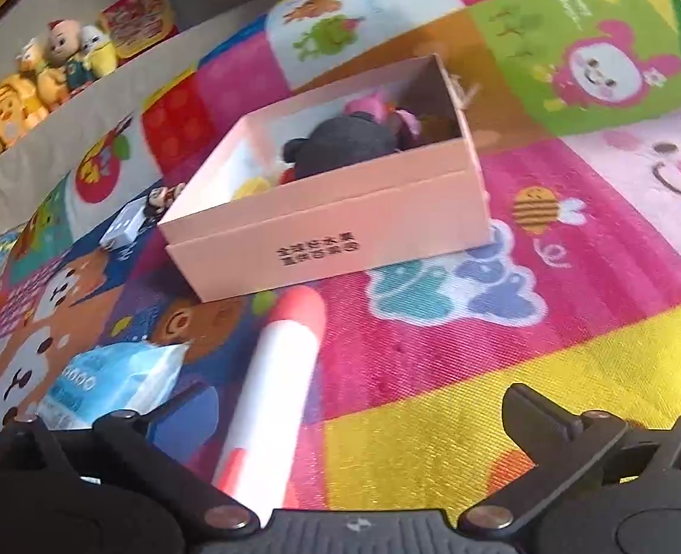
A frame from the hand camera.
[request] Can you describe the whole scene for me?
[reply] A gripper is facing a brightly coloured surface covered in cartoon animals and fruit. A pink cardboard box with toys in it sits in the middle, with a white stick-like object and a blue and white packet nearer the gripper. More small toys are at the upper left.
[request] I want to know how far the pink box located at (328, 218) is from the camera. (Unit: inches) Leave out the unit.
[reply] 9.8
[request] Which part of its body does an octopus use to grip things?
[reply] An octopus grips things with the suckers on its arms.
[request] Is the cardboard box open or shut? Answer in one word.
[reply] Open
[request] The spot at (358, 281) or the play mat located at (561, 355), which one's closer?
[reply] play mat located at (561, 355)
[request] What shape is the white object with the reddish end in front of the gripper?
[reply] It is a long cylinder with a rounded end.
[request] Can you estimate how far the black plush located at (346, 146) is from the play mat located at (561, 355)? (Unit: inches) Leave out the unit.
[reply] 6.9
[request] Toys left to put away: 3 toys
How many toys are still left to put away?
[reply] There are 3 toys left to put away.
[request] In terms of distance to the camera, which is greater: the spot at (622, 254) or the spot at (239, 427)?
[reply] spot at (622, 254)
